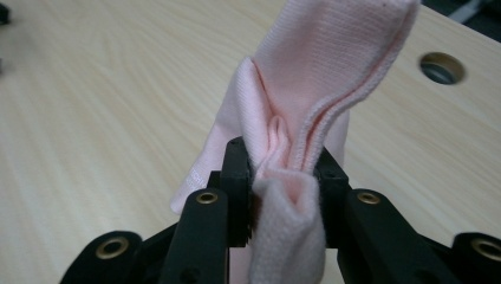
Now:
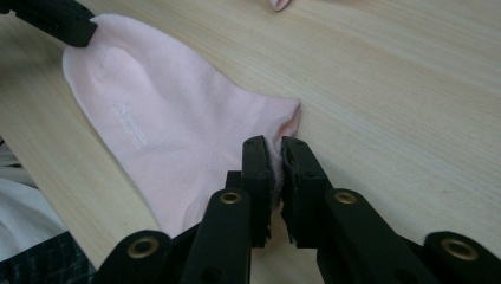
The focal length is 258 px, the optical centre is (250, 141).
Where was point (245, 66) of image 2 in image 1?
hidden
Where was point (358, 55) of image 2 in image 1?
hidden
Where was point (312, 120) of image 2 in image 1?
out of view
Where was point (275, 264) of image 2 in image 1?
out of view
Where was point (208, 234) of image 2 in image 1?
on the gripper
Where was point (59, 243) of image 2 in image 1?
out of view
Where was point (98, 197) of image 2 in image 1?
out of view
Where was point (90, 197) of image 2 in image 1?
out of view
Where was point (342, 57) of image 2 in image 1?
hidden
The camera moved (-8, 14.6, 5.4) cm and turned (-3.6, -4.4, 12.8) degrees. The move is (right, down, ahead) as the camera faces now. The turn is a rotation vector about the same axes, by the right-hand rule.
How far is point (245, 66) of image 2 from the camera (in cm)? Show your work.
In image 1: hidden, so can't triangulate
Estimated depth ~ 16.2 cm
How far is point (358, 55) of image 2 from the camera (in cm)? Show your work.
In image 1: hidden, so can't triangulate
Estimated depth ~ 15.0 cm
